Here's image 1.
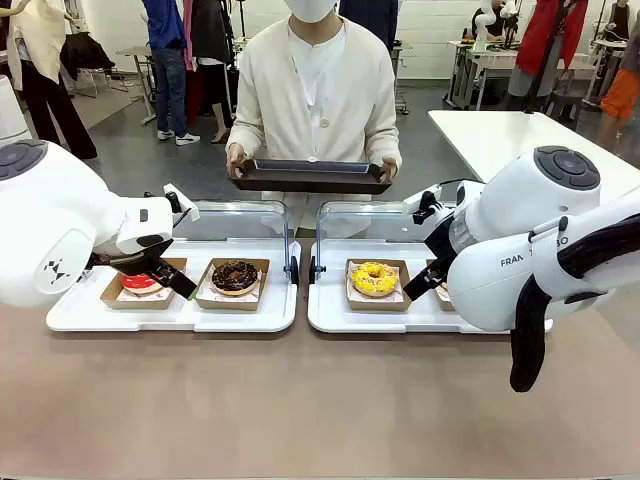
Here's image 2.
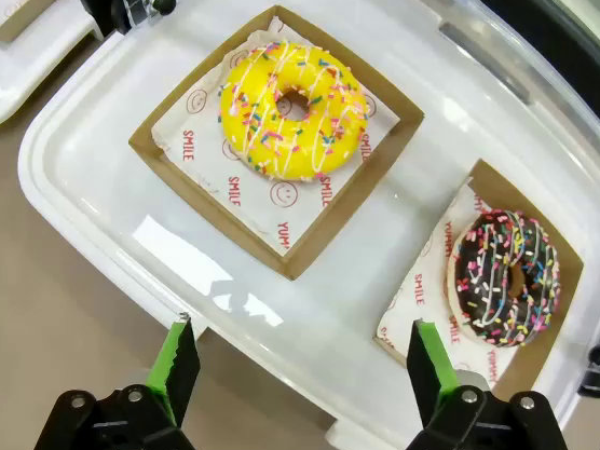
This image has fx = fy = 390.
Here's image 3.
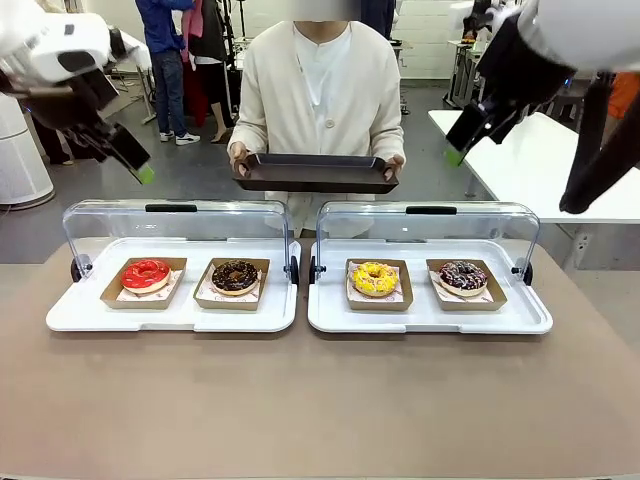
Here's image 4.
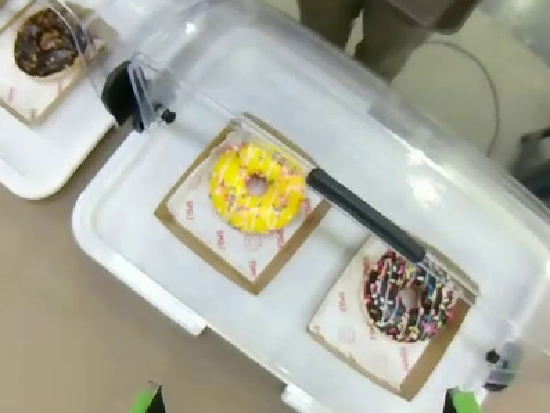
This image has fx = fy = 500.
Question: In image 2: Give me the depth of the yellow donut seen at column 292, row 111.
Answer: About 251 millimetres.

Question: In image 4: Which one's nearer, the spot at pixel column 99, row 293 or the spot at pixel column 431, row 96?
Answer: The spot at pixel column 99, row 293 is closer to the camera.

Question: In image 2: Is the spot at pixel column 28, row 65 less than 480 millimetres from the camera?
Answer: yep

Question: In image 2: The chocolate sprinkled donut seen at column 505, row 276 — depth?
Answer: 228 millimetres from the camera.

